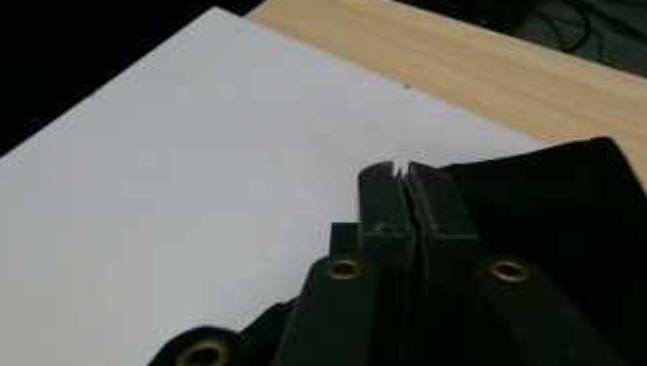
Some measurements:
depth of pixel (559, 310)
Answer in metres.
0.06 metres
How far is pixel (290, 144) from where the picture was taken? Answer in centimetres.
26 centimetres
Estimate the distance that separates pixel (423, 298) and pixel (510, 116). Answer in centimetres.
22 centimetres
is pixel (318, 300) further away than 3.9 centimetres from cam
yes
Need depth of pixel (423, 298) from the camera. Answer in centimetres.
8 centimetres
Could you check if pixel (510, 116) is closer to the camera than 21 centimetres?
no
